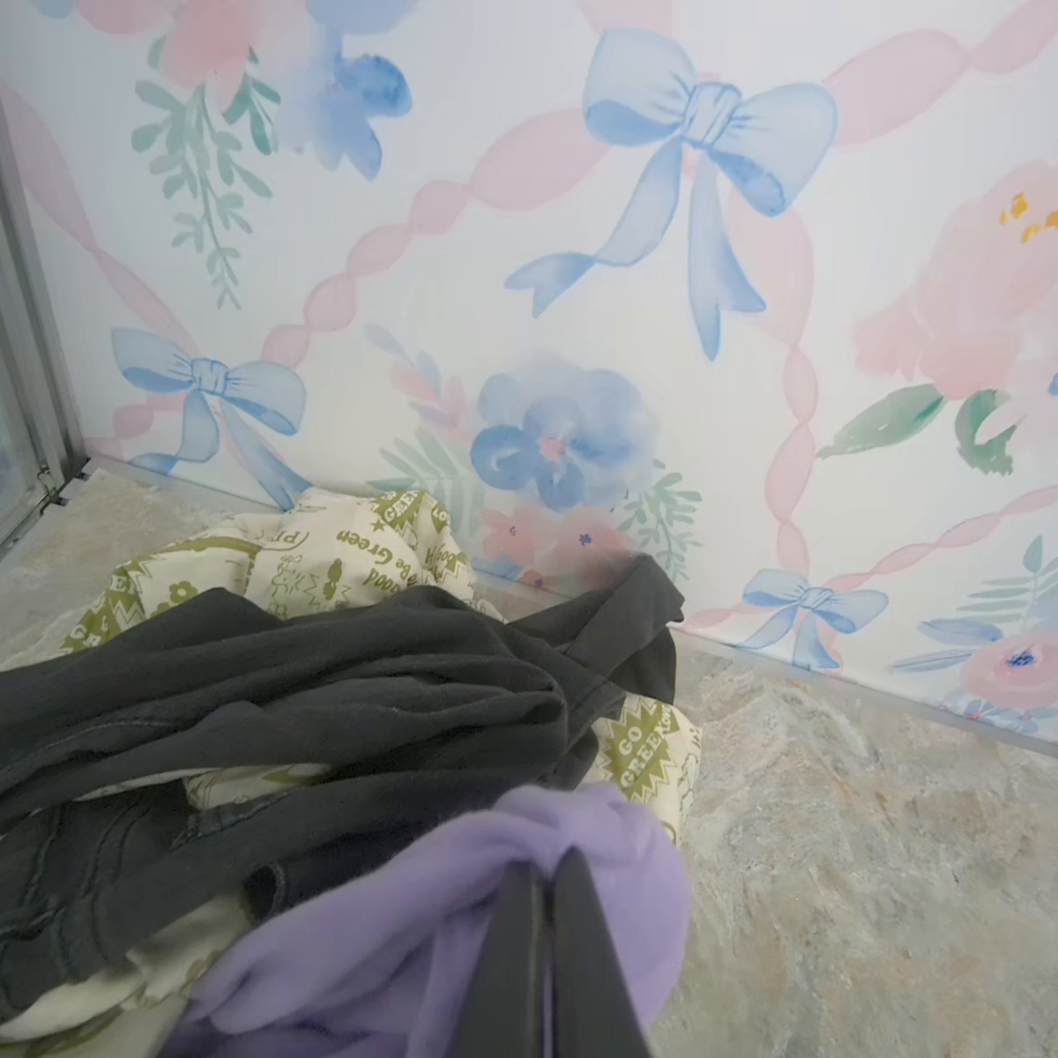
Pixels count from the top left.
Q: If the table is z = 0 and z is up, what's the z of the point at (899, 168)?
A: It's 38.3 cm up.
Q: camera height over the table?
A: It's 41.8 cm up.
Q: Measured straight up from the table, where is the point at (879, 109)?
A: It's 40.1 cm up.
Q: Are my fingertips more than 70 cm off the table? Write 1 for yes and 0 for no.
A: 0.
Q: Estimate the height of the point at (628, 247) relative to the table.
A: It's 28.9 cm up.
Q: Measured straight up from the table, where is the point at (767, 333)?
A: It's 27.5 cm up.
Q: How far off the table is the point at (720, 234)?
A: It's 31.7 cm up.
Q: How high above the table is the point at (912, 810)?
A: It's 0.0 cm up.
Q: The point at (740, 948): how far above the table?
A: Its height is 0.0 cm.
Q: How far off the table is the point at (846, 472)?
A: Its height is 20.2 cm.
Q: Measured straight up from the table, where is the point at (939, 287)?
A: Its height is 34.0 cm.
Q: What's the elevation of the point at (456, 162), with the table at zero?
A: It's 29.5 cm up.
